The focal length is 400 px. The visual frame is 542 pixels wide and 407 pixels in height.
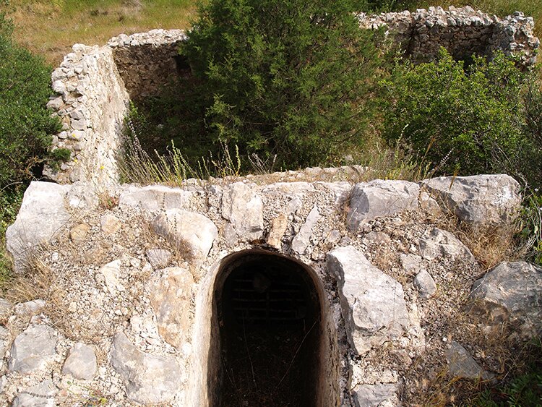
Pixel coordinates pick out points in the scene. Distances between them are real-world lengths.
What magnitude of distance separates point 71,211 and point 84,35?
28.5 feet

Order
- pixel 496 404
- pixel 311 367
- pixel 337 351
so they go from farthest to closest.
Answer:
pixel 311 367
pixel 337 351
pixel 496 404

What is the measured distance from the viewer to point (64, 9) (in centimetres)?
1221

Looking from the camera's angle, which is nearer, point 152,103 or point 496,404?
point 496,404

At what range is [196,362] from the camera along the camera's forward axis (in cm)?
394

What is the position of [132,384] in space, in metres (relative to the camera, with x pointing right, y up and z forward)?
(-1.15, -1.50, 3.32)

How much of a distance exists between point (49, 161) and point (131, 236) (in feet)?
11.6

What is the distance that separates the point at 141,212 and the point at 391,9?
32.8 feet

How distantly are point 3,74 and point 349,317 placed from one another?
7.27m

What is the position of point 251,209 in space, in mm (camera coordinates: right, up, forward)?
(-214, -62, 4285)

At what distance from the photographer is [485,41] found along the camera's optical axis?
9914 mm

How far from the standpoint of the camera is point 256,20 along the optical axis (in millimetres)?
7082

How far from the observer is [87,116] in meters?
7.23

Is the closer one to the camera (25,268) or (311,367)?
(25,268)

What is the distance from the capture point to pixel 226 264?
5.00 meters

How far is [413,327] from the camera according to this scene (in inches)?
141

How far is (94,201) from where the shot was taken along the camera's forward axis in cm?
432

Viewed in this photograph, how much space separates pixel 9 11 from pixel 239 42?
29.7 feet

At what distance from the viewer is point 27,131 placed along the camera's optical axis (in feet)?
20.8

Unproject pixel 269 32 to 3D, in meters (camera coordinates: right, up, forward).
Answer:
(-0.03, 3.14, 7.33)

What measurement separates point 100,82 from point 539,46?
10.6m

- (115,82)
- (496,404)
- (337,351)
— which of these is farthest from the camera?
(115,82)

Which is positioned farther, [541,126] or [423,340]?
[541,126]
